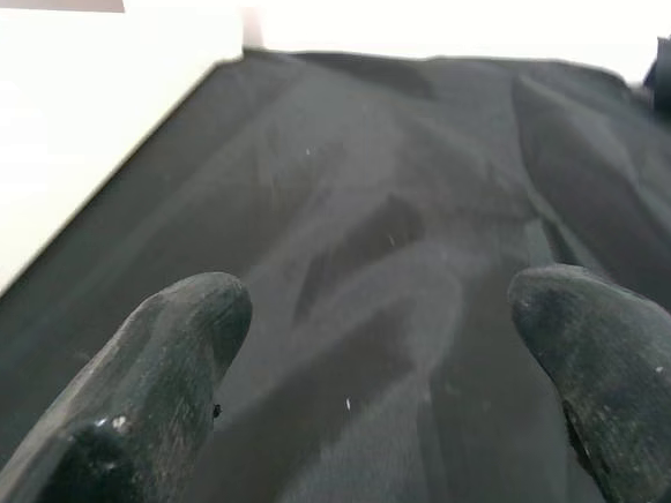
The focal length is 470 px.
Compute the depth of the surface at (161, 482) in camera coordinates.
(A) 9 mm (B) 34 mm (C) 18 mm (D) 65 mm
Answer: (D)
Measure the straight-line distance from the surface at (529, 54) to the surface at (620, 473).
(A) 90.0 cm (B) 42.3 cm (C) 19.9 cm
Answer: (B)
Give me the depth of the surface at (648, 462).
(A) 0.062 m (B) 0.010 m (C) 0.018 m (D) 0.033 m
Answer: (A)
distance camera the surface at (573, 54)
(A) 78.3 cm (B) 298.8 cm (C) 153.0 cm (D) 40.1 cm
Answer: (D)
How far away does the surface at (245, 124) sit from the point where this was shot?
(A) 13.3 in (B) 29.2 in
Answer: (A)
